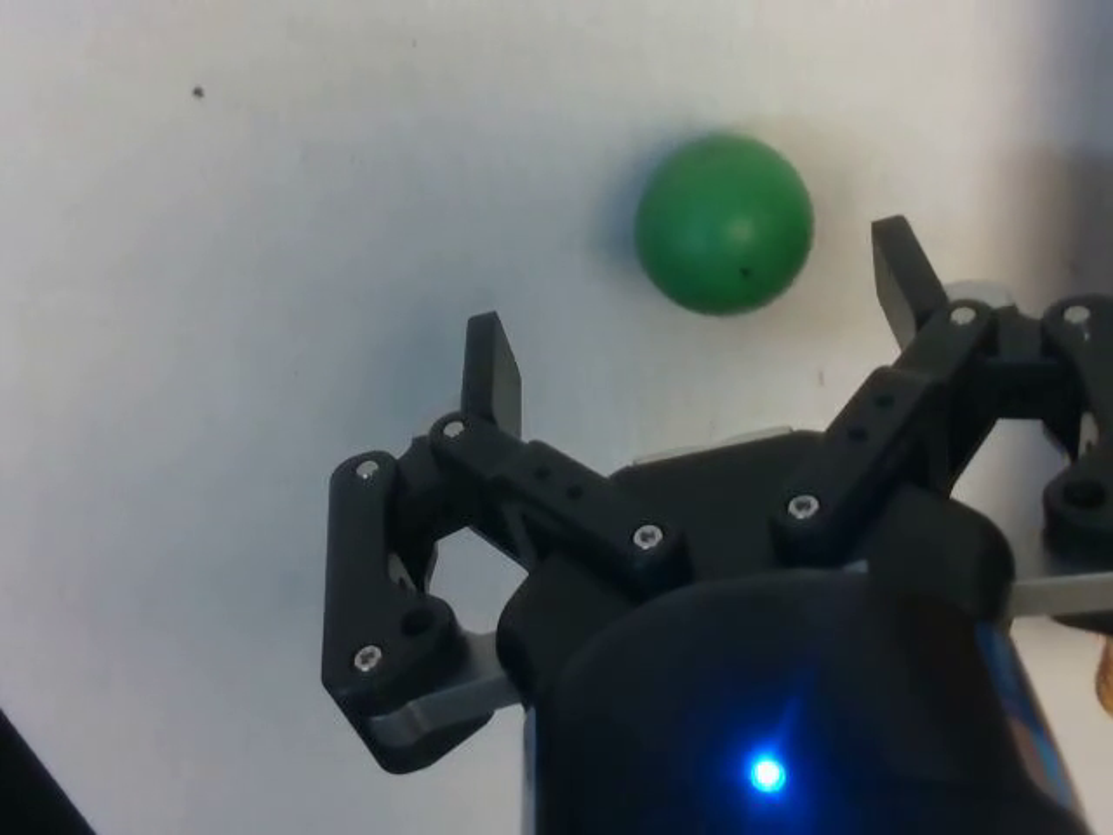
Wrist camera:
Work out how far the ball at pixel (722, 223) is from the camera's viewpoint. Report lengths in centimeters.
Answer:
24.5 centimeters
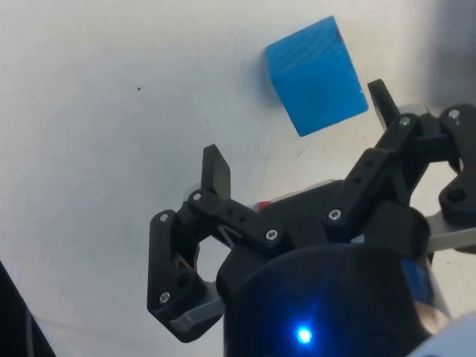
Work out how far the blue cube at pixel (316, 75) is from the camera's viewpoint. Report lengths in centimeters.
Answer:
27.7 centimeters
